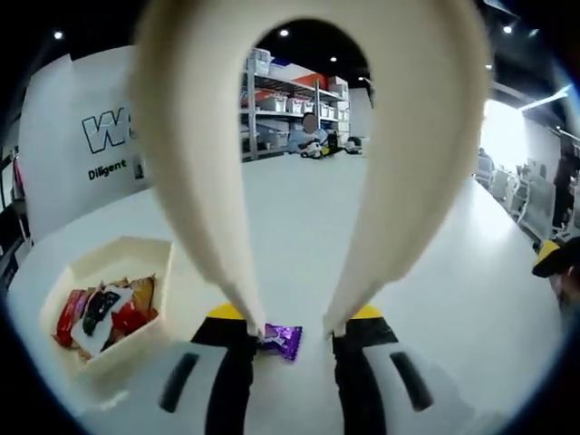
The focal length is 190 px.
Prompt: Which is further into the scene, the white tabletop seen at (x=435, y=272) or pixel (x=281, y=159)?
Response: pixel (x=281, y=159)

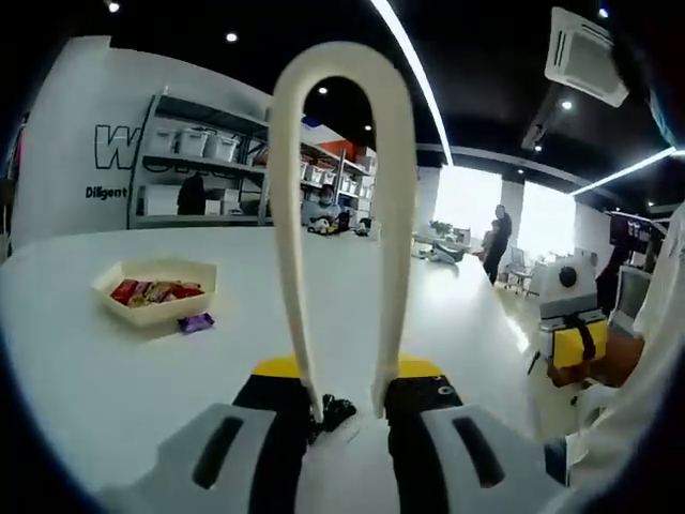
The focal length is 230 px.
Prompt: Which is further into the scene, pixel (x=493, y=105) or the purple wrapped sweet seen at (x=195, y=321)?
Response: pixel (x=493, y=105)

